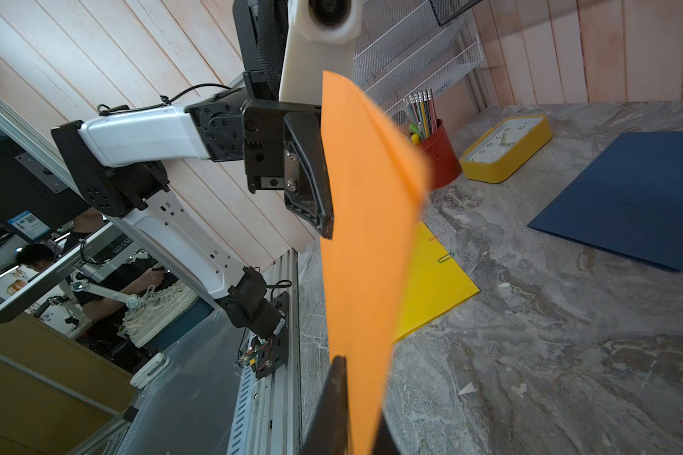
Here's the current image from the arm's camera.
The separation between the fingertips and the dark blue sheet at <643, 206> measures 41.1 cm.
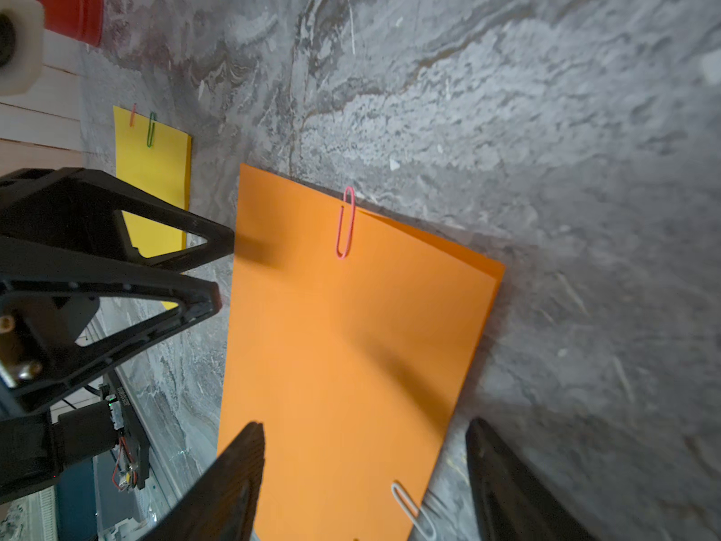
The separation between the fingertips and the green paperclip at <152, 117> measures 30.7 cm.
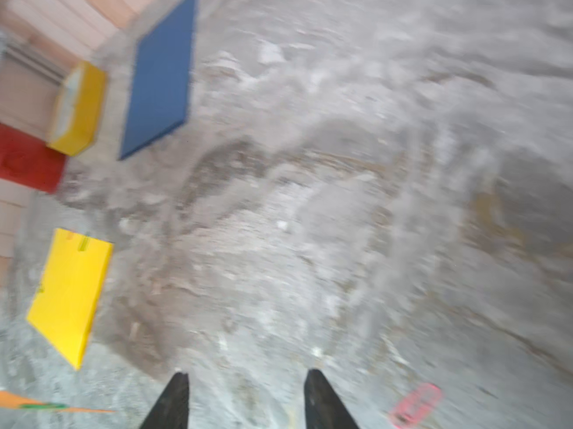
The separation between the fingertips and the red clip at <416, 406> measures 10.8 cm.
